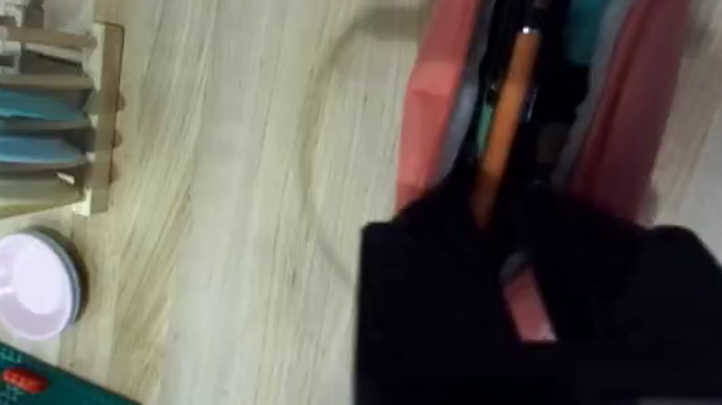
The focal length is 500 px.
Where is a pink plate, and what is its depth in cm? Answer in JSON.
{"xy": [33, 293], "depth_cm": 36.1}
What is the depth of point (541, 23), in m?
0.213
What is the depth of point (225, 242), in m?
0.321
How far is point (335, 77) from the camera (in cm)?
28.5
